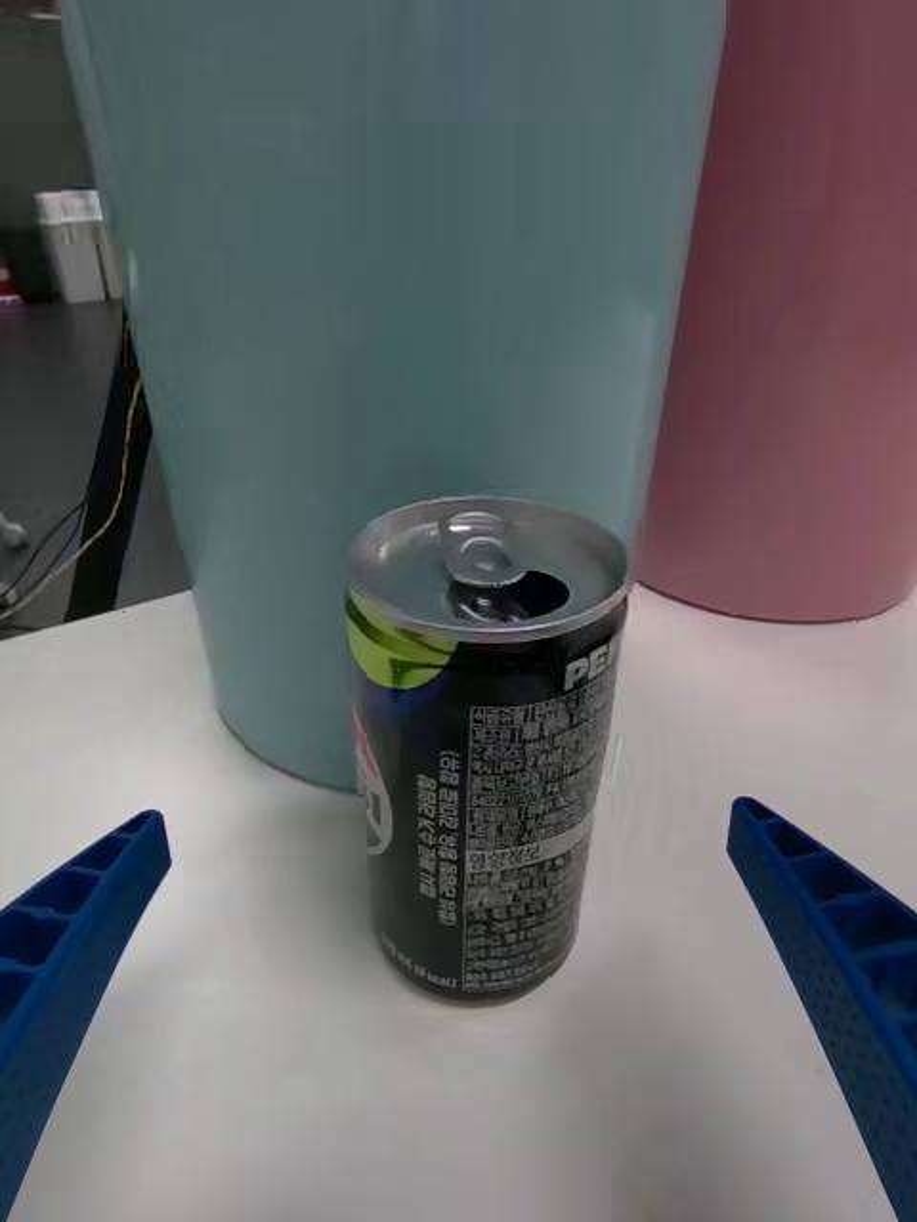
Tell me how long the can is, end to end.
4.3 inches
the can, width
1.9 inches
